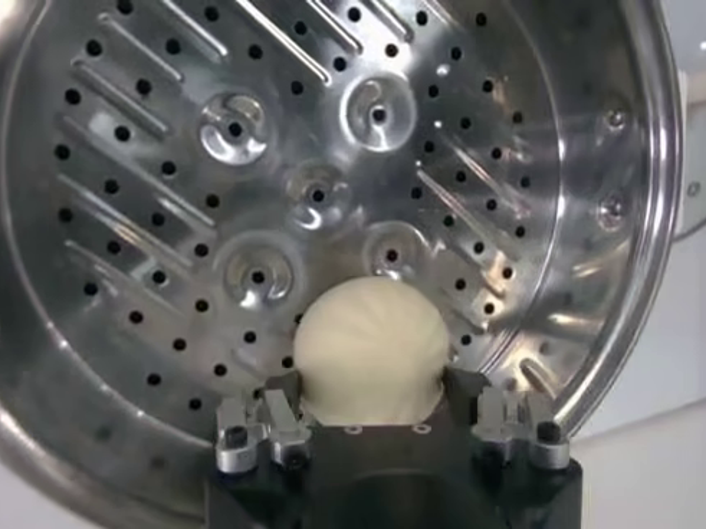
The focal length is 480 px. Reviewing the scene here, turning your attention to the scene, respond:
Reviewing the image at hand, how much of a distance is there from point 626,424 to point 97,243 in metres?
0.53

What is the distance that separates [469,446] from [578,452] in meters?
0.40

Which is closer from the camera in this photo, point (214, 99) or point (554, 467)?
point (554, 467)

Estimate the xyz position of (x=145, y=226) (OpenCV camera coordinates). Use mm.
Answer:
(-100, -18, 228)

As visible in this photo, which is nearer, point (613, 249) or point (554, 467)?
point (554, 467)

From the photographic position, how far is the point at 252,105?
0.23 m

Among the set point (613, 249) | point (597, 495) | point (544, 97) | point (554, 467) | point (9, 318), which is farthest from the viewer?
point (597, 495)

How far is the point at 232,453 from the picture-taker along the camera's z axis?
0.460 ft

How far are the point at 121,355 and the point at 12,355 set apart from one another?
0.05 meters

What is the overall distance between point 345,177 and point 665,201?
0.483 feet

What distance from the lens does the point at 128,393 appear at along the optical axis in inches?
9.35

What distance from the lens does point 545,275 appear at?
269mm

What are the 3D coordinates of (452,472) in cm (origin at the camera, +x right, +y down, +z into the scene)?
(2.9, 6.2, 13.9)

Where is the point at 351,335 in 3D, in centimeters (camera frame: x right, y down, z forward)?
(-0.1, 3.5, 23.2)

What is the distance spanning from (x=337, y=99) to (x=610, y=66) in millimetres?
127

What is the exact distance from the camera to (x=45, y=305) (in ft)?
0.73

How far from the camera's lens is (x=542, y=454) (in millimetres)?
145

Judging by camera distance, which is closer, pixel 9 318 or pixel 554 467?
pixel 554 467

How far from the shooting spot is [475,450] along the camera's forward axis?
150 mm

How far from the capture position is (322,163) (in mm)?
240

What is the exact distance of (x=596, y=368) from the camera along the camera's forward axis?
0.22 meters

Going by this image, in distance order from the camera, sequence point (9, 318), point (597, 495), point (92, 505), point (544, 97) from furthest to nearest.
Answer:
point (597, 495)
point (544, 97)
point (9, 318)
point (92, 505)

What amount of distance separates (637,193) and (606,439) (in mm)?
372
